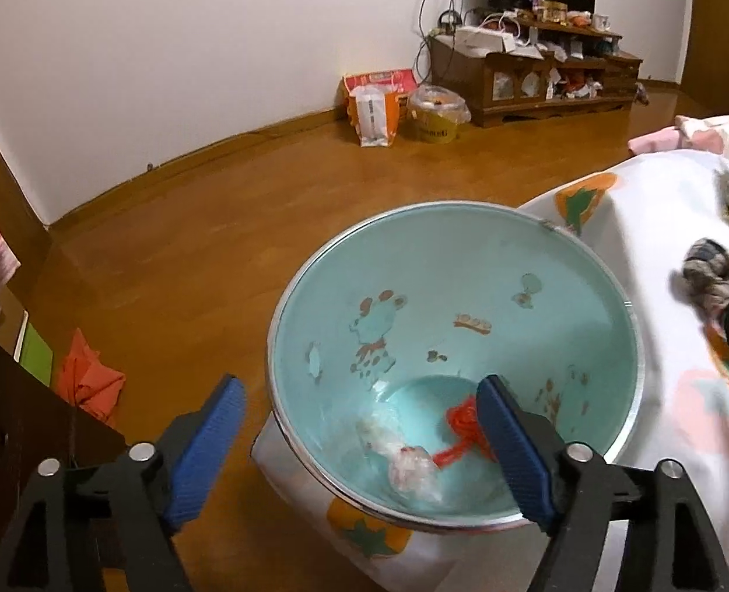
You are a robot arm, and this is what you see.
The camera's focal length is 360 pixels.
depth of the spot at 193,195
1.48 m
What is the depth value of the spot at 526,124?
1.60 m
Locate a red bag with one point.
462,423
